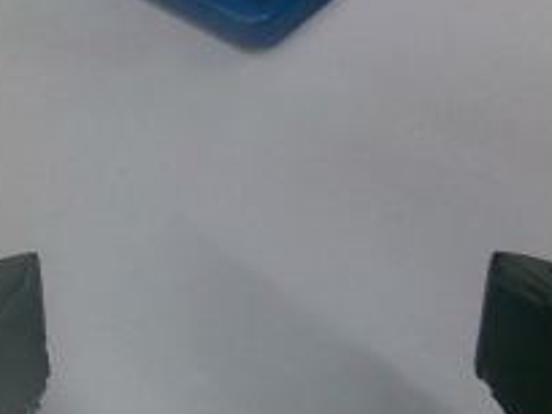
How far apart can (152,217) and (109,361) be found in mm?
42

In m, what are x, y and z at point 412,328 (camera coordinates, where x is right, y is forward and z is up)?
(0.032, 0.143, -0.029)

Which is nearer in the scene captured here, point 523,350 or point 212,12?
point 523,350

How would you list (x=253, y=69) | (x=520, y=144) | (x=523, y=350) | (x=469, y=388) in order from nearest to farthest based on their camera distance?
(x=523, y=350), (x=469, y=388), (x=520, y=144), (x=253, y=69)

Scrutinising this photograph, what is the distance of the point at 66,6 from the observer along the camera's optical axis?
0.216 m

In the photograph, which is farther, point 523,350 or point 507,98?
point 507,98

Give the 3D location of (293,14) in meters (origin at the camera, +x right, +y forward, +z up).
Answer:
(0.005, 0.195, 0.061)

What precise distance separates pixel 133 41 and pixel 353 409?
5.54 inches

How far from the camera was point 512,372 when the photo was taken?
0.295 feet

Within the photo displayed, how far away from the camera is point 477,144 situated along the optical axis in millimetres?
170

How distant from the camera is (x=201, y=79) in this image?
0.625 ft

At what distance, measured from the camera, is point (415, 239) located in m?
0.155

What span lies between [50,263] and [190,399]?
57 mm

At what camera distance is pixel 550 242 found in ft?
0.501

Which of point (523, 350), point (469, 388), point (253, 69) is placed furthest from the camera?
point (253, 69)

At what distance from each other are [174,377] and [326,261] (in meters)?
0.048

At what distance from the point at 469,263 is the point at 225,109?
0.274 ft

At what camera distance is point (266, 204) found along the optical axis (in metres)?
0.164

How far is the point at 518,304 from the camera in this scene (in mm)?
88

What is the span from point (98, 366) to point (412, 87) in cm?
12.0

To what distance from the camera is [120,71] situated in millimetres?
195

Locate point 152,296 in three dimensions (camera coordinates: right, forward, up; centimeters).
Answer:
(-3.3, 15.1, -2.3)

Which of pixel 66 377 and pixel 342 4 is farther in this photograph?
pixel 342 4
